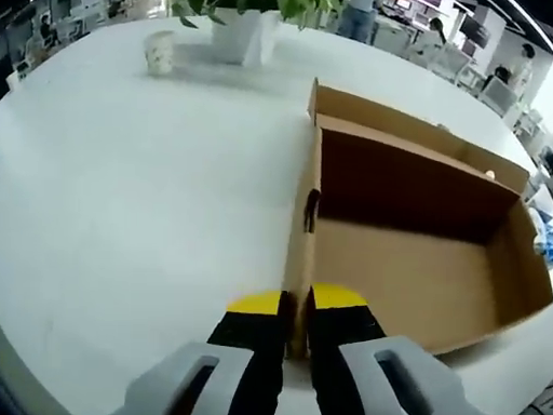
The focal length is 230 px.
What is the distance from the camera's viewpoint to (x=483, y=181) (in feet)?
0.56

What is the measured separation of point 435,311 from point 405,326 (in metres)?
0.04

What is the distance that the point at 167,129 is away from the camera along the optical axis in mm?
273

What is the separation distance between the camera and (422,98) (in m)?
0.47

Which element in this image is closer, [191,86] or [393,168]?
[393,168]

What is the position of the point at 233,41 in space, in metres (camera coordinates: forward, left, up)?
(0.361, 0.090, 0.324)

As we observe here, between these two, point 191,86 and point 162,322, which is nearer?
point 162,322

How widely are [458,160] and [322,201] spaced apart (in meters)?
0.29

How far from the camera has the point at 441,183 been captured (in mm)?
180

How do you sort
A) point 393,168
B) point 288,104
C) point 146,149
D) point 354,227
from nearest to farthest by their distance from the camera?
point 393,168, point 354,227, point 146,149, point 288,104

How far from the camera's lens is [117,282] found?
0.16m

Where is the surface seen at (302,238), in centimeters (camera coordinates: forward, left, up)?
(12.0, -1.4, -1.6)

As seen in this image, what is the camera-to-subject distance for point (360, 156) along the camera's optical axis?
172 millimetres

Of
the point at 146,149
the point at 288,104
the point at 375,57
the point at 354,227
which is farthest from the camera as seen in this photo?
the point at 375,57

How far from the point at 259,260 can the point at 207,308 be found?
61mm

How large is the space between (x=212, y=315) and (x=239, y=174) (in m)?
0.15

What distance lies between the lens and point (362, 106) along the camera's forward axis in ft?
0.90

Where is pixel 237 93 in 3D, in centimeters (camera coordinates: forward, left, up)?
(33.9, 6.7, 18.5)

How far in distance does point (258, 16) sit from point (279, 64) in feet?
0.44

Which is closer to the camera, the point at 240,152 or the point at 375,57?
the point at 240,152

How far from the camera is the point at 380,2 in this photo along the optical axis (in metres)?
1.56

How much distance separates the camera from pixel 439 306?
6.57 inches

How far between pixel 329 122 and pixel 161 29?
0.83 metres
